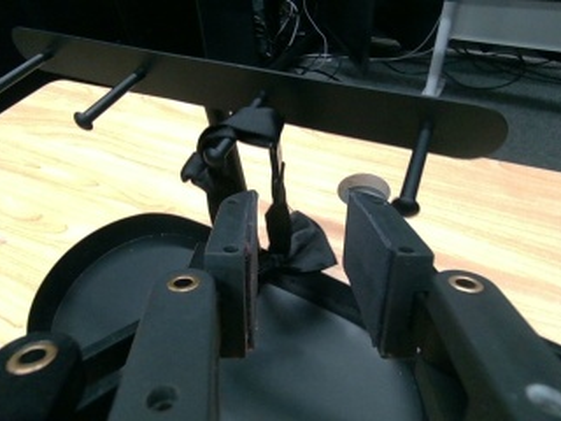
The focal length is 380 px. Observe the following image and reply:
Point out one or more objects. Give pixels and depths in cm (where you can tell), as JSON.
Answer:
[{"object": "small white disc", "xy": [362, 186]}, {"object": "strap", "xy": [277, 206]}, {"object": "crossbar", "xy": [321, 100], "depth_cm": 14.9}]

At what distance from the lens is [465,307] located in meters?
0.063

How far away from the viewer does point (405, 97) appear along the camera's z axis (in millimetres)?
134

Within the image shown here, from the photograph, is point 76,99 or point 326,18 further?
point 326,18

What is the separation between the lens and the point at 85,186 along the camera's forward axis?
42.0 centimetres

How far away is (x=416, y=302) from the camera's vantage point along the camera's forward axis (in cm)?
7.6

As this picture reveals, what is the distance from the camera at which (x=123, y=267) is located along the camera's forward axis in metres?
0.334

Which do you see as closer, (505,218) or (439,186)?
(505,218)

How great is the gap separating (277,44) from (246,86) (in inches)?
70.77

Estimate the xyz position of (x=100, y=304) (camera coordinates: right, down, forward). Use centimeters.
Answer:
(-14.9, 7.8, 31.1)

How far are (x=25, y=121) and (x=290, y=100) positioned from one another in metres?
0.533

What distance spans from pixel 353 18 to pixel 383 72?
0.302 meters

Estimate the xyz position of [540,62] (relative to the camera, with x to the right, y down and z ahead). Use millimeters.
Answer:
(1145, -652, 1693)

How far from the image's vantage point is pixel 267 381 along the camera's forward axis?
255 mm

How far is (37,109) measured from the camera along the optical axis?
552 millimetres

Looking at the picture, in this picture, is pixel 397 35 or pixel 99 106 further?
pixel 397 35

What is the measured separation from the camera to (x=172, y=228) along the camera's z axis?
1.129ft

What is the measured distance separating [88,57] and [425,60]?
75.11 inches
